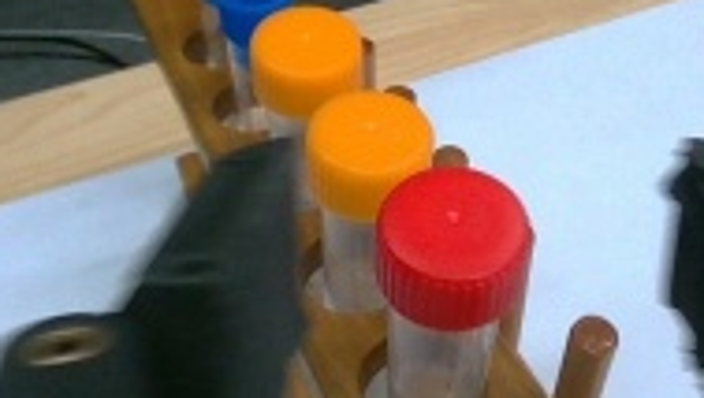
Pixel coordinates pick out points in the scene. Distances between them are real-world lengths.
Can you estimate how far the point at (430, 221) is from the point at (340, 91)?

around 4.0 cm

The red-capped tube located at (456, 295) — depth?

around 10.8 cm

Measure the point at (616, 221) to the red-capped tube located at (456, 295), straight line.

around 19.4 cm

Please compute the straight-line distance between the point at (508, 53) and the point at (1, 269).

around 22.3 cm

